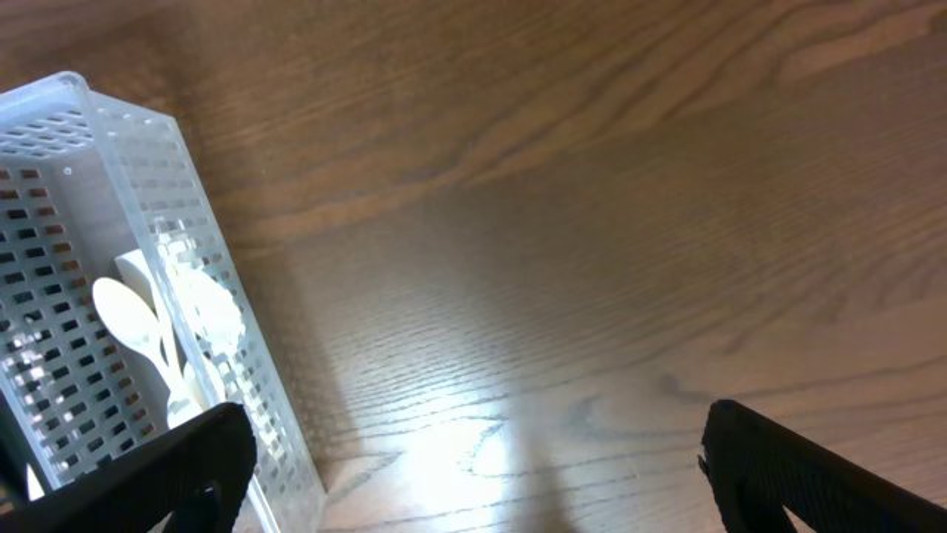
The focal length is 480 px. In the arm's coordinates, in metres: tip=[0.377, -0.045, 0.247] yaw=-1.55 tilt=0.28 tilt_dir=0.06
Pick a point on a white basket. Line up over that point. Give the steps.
White basket: pixel (74, 399)
Going straight down, the gripper lands at: (476, 261)
Error right in the picture ≈ -0.269 m
Error up in the picture ≈ -0.087 m
Picture right, in the arm's axes = (cos(yaw), sin(yaw)) = (cos(-1.55), sin(-1.55)) = (0.021, -1.000)
Picture up, in the arm's axes = (-sin(yaw), cos(yaw)) = (1.000, 0.021)
Move = error right × picture right + error up × picture up = -0.269 × (0.021, -1.000) + (-0.087) × (1.000, 0.021) = (-0.093, 0.267) m
Target = tip + move = (0.377, -0.045) + (-0.093, 0.267) = (0.284, 0.222) m
Distance to move = √((-0.093)² + 0.267²) = 0.283 m
Already lined up (within 0.02 m)? 0.283 ≥ 0.02, so no
